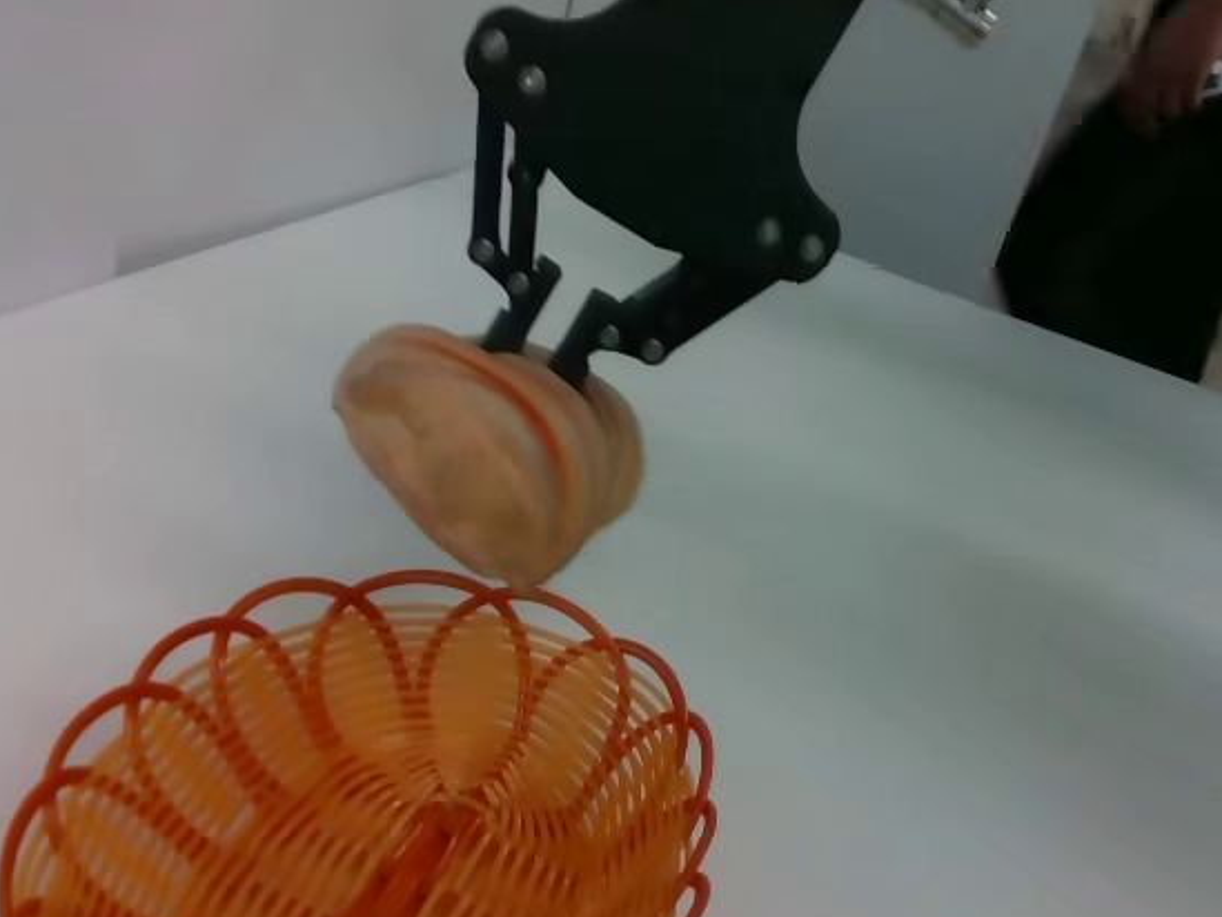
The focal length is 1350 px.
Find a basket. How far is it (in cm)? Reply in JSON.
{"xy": [368, 851], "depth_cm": 31.4}
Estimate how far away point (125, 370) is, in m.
0.508
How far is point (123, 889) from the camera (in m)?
0.277
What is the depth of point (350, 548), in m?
0.441
